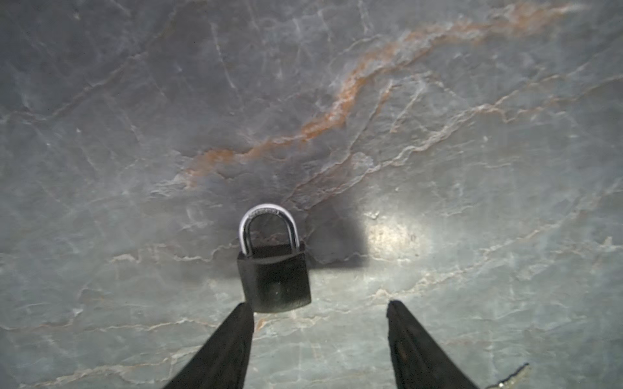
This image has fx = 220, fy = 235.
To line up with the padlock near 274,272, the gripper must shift left.
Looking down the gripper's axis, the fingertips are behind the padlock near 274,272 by 0.012 metres.
